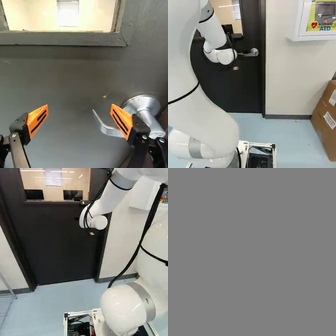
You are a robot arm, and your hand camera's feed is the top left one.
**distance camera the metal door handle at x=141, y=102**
I'd estimate 210 millimeters.

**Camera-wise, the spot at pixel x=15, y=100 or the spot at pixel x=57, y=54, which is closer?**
The spot at pixel x=57, y=54, I think.

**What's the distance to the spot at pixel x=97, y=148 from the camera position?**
Close to 337 millimeters.

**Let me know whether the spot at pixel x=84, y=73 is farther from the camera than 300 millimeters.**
no

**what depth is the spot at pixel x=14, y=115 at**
That's 273 millimeters.

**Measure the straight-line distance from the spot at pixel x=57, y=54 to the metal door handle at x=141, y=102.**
Close to 224 millimeters.

